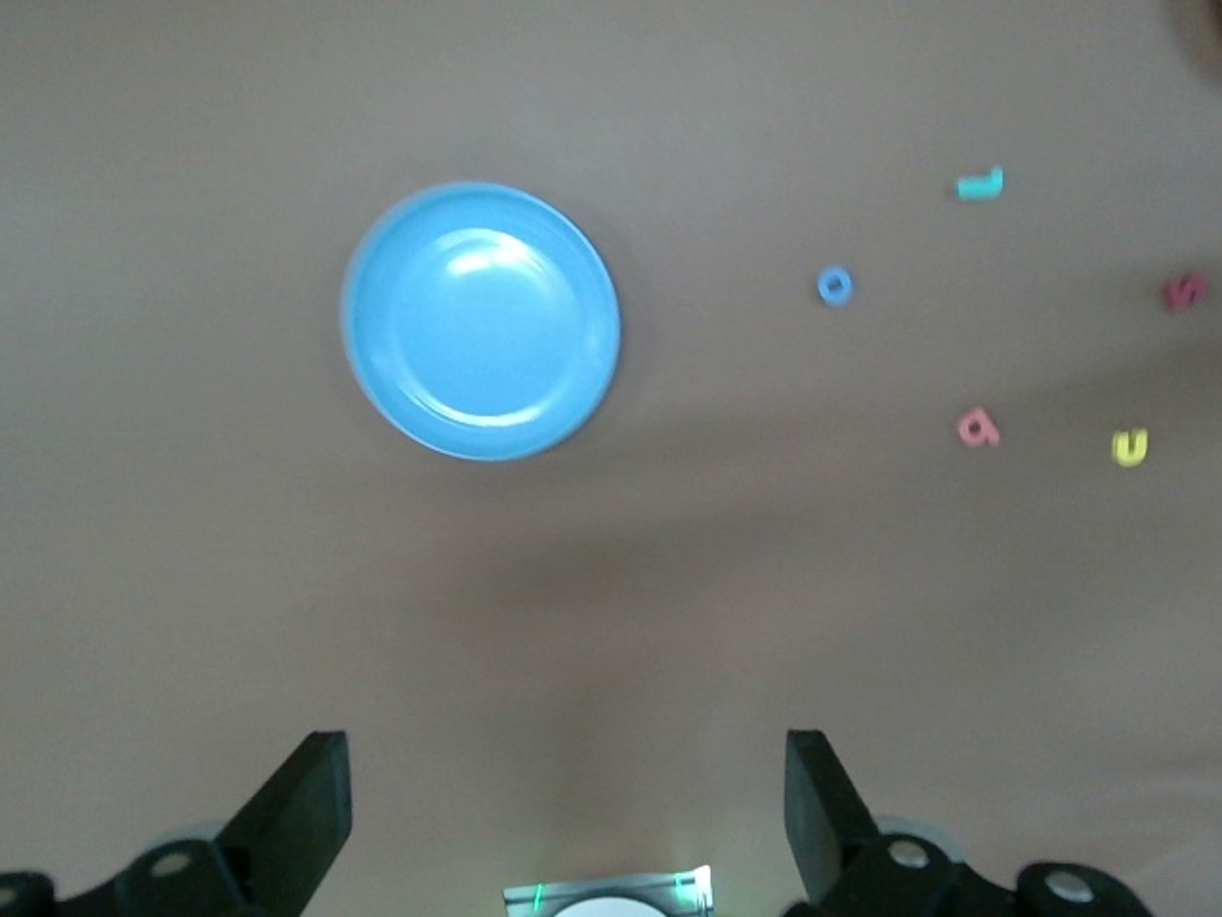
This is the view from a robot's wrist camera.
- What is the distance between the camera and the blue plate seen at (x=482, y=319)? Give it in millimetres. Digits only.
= 552
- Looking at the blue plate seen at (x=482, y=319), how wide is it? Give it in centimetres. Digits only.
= 20.2
